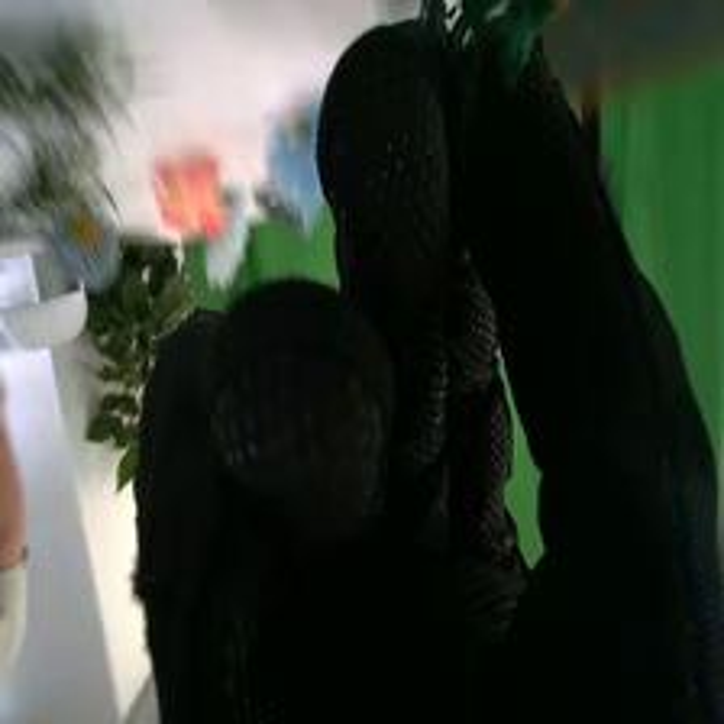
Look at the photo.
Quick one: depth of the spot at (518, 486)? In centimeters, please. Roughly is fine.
Depth: 132 centimeters.
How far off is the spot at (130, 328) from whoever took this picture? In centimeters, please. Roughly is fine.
Maybe 252 centimeters.
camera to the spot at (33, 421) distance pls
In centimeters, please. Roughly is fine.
The spot at (33, 421) sits about 229 centimeters away.
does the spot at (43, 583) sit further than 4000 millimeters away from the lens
nope
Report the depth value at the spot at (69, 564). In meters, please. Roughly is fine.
Roughly 2.39 meters from the viewpoint.
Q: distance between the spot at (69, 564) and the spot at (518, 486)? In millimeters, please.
2771 millimeters
